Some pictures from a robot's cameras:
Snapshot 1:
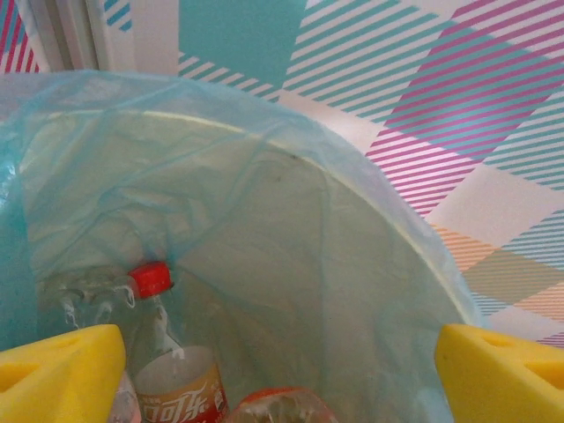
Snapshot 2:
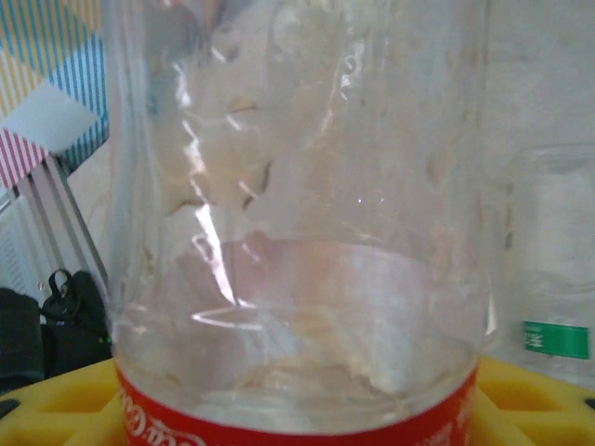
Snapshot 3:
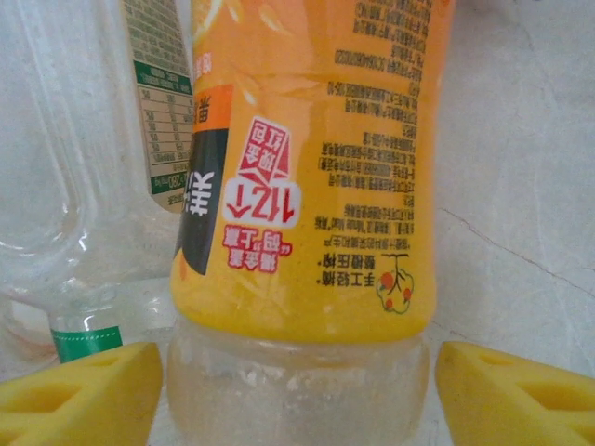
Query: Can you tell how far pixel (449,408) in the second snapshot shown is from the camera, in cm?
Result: 7.0
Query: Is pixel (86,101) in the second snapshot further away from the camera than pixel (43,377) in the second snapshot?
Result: Yes.
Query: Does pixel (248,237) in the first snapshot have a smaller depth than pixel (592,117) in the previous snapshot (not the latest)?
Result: Yes.
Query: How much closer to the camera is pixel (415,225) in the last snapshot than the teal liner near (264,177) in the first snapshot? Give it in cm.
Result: 11.8
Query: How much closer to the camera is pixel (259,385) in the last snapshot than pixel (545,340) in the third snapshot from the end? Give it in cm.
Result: 40.6
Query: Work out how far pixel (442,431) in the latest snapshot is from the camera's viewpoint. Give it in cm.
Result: 12.0
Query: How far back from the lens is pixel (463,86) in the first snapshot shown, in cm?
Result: 24.2
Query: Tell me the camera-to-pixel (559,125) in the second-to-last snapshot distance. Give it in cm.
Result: 29.9
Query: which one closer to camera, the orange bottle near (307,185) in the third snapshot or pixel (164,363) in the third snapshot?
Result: orange bottle near (307,185) in the third snapshot
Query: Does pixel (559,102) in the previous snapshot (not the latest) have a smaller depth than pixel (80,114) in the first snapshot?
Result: No.
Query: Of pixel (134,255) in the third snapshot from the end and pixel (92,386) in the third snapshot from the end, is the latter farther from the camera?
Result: No.
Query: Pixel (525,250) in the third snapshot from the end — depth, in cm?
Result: 35.1
